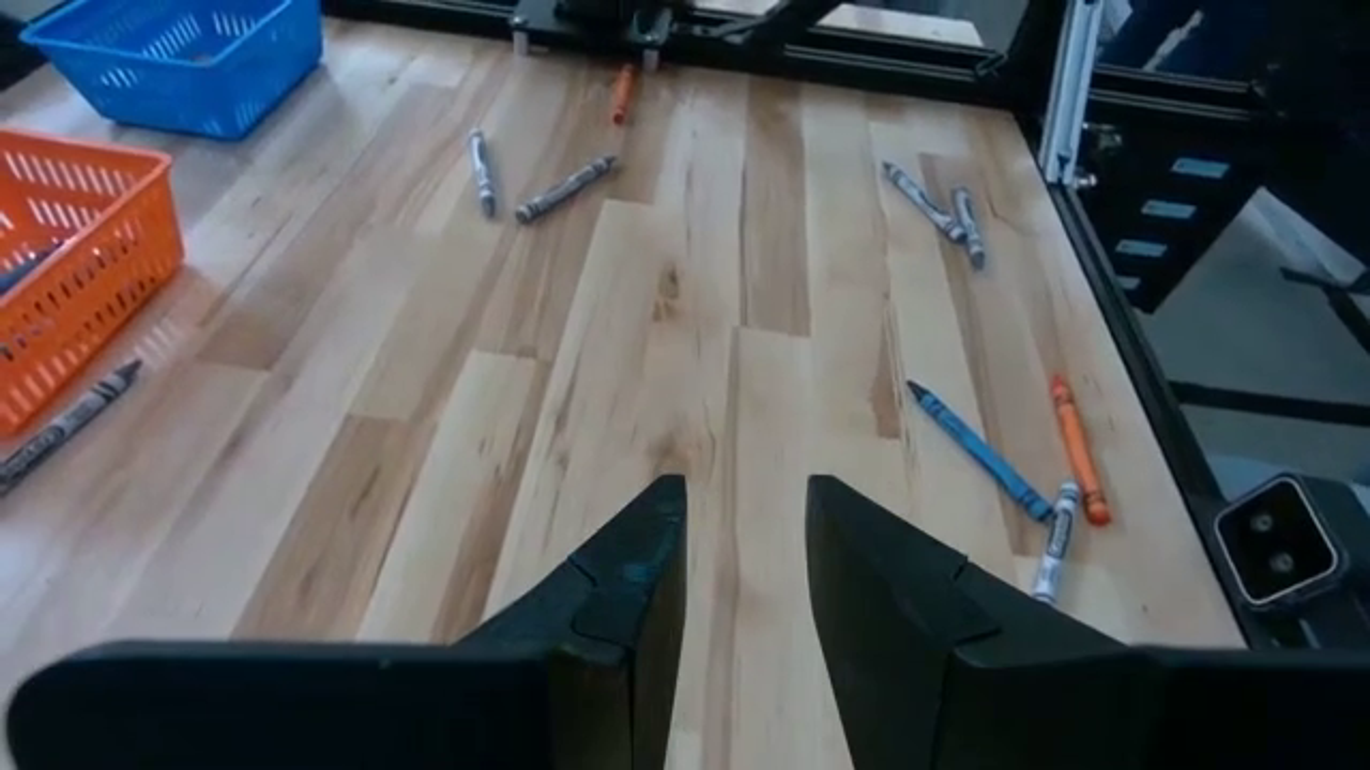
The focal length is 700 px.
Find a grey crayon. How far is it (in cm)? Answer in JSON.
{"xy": [544, 202], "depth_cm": 42.9}
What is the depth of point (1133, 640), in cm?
28.6
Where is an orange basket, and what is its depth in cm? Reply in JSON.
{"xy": [116, 227], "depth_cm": 31.7}
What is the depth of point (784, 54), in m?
0.570
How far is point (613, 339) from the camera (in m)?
0.368
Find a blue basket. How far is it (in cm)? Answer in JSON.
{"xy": [183, 65], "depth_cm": 40.2}
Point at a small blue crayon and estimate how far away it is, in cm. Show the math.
Position in the image: (1015, 484)
Edges: (911, 381), (1046, 516)
Span in the image = √((1046 - 911)² + (516 - 381)²) = 191 px
Physical span ≈ 9.1 cm
Depth = focal length × physical span / span in the image = 700 × 9.1 / 191 = 33.4 cm
